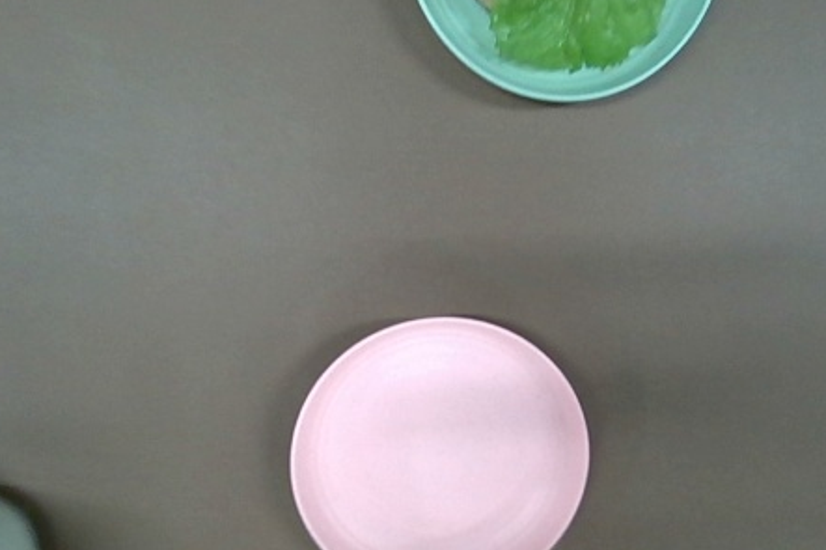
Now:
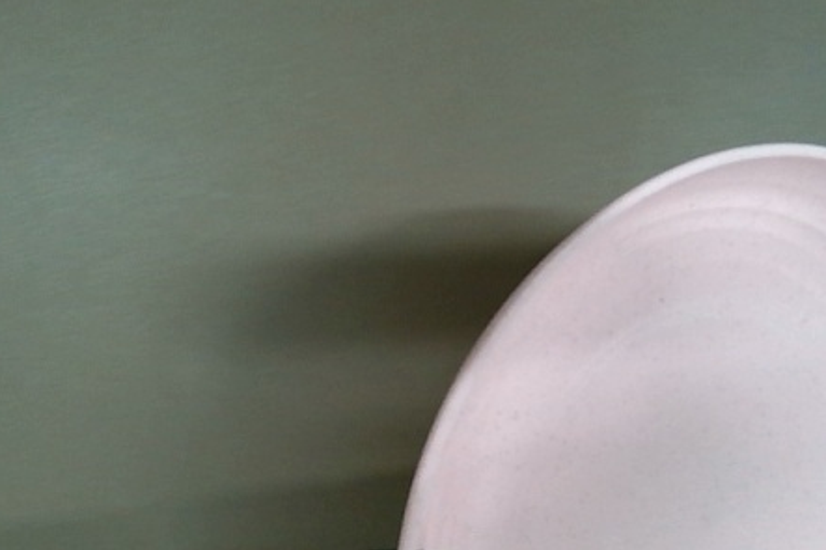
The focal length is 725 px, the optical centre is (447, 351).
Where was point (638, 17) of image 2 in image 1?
[517, 166]
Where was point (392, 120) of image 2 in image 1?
[393, 218]
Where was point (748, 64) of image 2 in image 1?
[577, 187]
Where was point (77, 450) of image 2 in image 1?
[247, 366]
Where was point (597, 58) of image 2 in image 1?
[496, 186]
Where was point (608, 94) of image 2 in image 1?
[501, 203]
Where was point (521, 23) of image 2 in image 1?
[457, 171]
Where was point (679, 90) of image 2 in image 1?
[539, 201]
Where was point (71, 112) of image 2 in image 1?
[251, 216]
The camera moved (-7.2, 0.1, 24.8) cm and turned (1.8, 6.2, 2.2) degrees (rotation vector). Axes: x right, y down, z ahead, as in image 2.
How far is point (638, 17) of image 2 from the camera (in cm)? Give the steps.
Match in image 1: (517, 166)
Lens distortion: small
With the camera's turn undone = (517, 166) rotated by (-1.8, -6.2, -2.2) degrees = (431, 190)
Parallax in x = 431 - 638 = -207 px
Pixels from centre = 431 - 447 = -16 px
Depth = (focal length × move right - pixels from centre × move ahead) / parallax = (725 × (-7.2) - (-16) × 24.8) / (-207) = (-5220 - (-396.8)) / (-207) = -4823.2 / (-207) = 23.3 cm
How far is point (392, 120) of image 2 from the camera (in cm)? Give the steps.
Match in image 1: (393, 218)
Lens distortion: small
With the camera's turn undone = (393, 218) rotated by (-1.8, -6.2, -2.2) degrees = (309, 243)
Parallax in y = 243 - 120 = 123 px
Pixels from centre = 243 - 351 = -108 px
Depth = (focal length × move down - pixels from centre × move ahead) / parallax = (725 × 0.1 - (-108) × 24.8) / 123 = (72.5 - (-2678.4)) / 123 = 2750.9 / 123 = 22.4 cm
